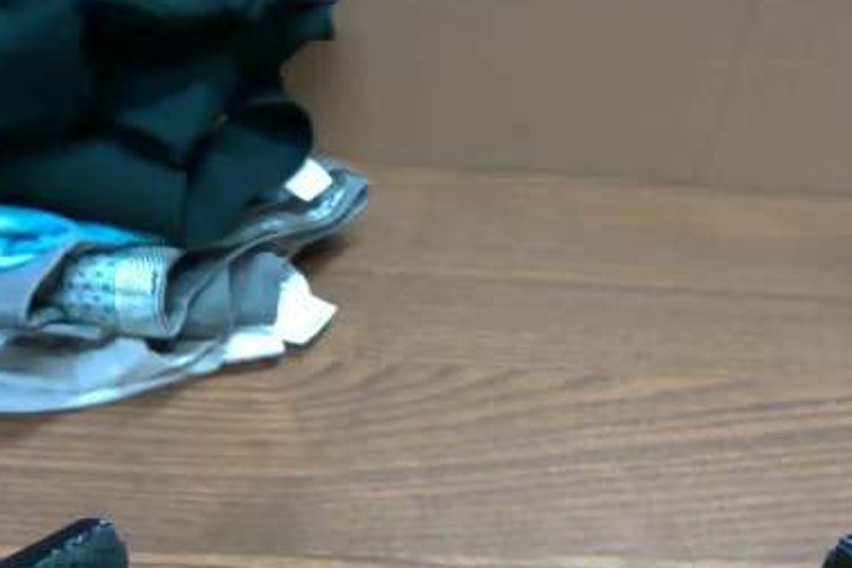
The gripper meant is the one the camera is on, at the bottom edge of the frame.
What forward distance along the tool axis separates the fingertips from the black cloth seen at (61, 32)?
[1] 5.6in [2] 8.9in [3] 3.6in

2

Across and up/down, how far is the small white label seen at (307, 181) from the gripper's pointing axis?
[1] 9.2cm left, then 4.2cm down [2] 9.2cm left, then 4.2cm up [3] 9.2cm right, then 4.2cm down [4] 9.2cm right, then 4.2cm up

1

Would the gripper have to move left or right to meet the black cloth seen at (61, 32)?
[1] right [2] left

2

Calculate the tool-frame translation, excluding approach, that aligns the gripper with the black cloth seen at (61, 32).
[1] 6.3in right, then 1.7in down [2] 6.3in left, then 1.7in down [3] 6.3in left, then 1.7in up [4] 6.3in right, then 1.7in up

3

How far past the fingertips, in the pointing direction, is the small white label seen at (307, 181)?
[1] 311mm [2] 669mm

1

